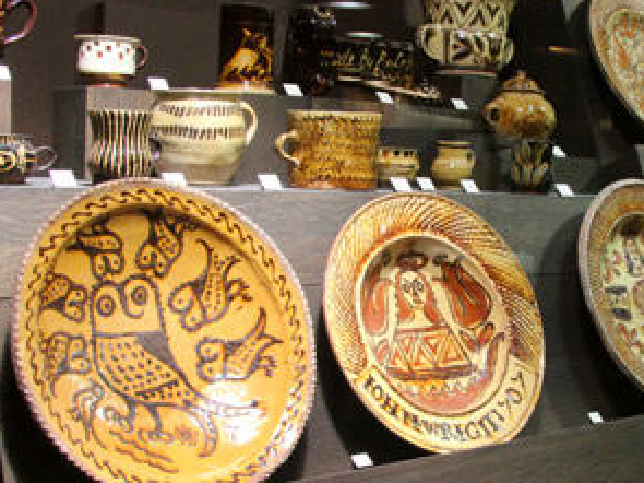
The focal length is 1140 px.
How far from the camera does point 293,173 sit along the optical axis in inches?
83.9

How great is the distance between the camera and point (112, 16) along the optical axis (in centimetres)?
237

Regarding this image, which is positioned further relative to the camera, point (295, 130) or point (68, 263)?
point (295, 130)

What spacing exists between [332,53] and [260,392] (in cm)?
87

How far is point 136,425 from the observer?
1.71 meters

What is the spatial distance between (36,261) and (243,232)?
1.13 ft

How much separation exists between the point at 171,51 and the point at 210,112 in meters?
0.57

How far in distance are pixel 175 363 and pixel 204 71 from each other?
0.89m

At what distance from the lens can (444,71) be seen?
2661 millimetres

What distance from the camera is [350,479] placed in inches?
68.2

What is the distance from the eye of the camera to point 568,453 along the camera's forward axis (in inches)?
78.5

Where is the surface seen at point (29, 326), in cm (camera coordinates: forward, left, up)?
(164, 41, -12)

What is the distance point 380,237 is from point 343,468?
43cm

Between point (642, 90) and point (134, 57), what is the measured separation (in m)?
1.30

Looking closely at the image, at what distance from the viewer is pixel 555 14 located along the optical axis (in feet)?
9.00

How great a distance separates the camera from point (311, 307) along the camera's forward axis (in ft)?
6.42

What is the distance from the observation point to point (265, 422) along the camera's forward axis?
70.6 inches

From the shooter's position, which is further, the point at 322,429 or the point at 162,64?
the point at 162,64

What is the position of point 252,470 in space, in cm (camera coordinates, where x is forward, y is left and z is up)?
(171, 10, -34)

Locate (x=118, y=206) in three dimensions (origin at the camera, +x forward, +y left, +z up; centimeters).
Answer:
(176, 30, 5)

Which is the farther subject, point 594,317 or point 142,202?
point 594,317
